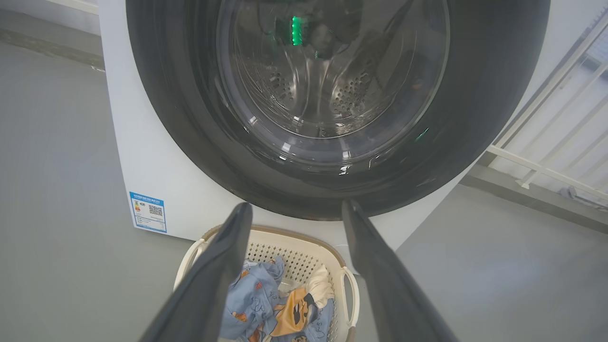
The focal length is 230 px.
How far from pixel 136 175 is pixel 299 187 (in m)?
0.295

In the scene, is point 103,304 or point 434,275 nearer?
point 103,304

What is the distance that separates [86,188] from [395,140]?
0.715 m

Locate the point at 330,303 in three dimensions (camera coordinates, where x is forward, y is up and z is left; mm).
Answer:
(419, -249, -49)

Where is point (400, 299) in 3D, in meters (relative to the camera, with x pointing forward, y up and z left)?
(0.066, -0.038, -0.028)

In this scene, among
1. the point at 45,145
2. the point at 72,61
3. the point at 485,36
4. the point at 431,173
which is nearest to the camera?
the point at 485,36

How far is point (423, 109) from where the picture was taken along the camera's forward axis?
333 mm

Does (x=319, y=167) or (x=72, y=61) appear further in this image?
(x=72, y=61)

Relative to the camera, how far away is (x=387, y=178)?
0.370m

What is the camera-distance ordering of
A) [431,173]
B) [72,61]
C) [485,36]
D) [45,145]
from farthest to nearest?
1. [72,61]
2. [45,145]
3. [431,173]
4. [485,36]

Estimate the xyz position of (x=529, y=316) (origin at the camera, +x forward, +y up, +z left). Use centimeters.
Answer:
(66.4, -45.5, -67.9)

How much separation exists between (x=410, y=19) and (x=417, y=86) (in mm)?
87

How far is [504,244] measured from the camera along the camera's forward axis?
910 mm

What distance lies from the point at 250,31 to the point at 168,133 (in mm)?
183

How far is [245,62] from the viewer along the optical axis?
0.331 m

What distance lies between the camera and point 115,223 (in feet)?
1.708

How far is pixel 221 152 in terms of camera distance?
35.5 cm

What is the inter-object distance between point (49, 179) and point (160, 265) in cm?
37.6

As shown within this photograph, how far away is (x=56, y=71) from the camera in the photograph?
923 mm

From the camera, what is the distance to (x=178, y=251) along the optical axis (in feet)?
1.700

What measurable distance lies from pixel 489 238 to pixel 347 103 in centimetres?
94.0

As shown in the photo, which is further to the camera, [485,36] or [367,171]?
[367,171]

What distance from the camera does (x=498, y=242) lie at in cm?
91.2
